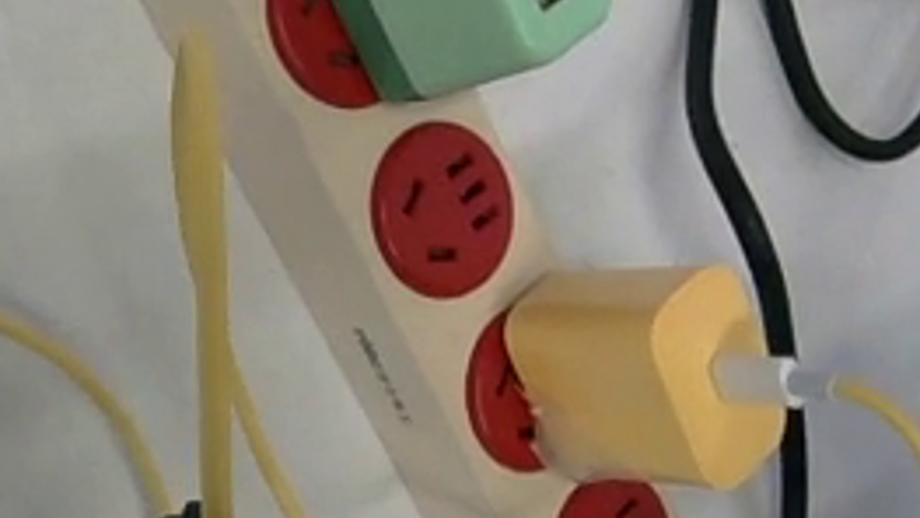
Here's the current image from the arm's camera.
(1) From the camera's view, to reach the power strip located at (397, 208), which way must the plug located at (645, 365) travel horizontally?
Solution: left
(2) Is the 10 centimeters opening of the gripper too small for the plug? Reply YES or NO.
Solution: NO
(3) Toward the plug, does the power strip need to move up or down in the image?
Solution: down
